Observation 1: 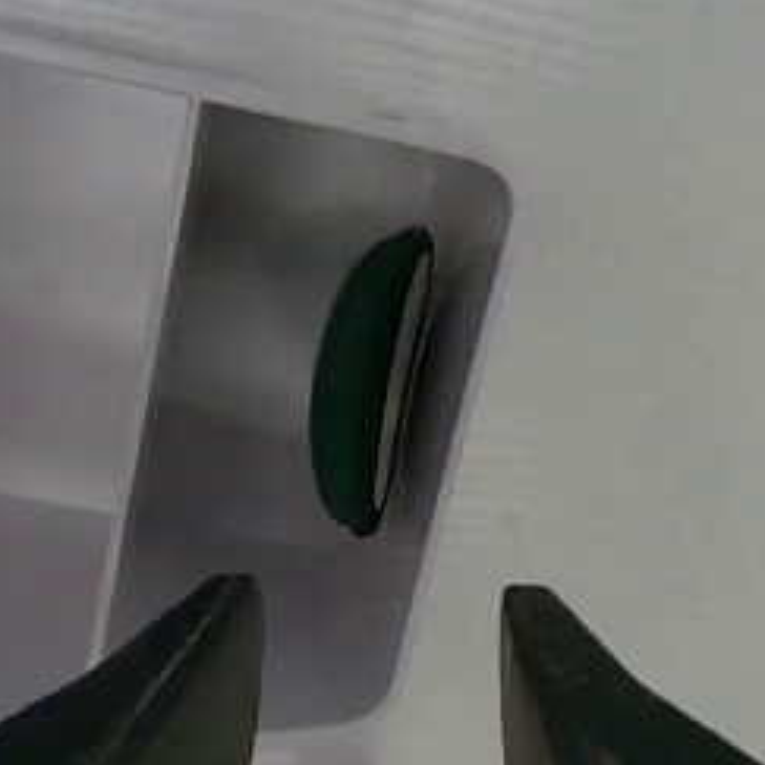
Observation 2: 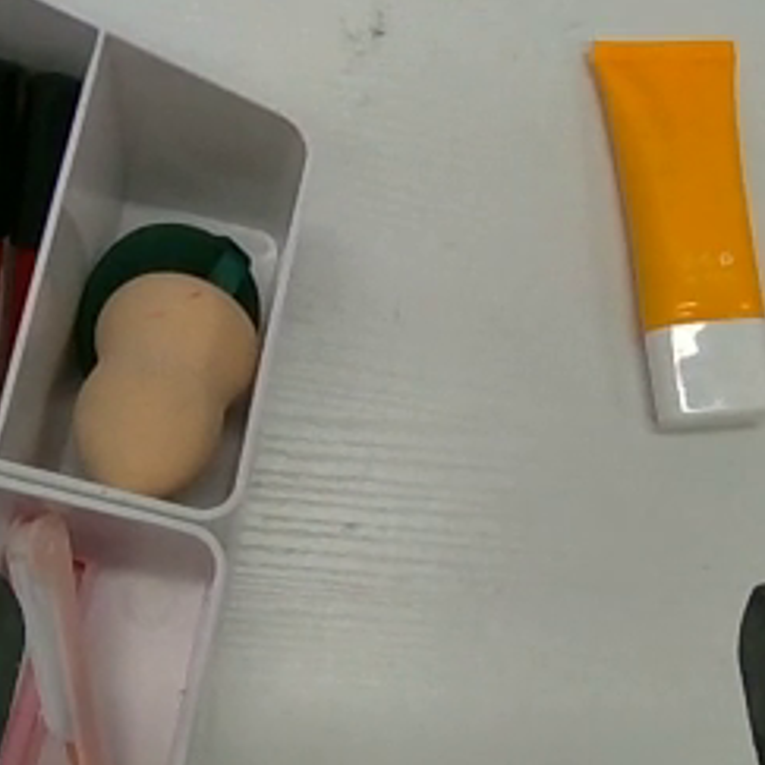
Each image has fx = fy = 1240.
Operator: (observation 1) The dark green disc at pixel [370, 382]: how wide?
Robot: Roughly 1.7 centimetres.
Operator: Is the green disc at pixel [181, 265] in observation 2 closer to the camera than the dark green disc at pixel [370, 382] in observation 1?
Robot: No.
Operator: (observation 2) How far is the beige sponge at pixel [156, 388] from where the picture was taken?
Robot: Roughly 26.8 centimetres.
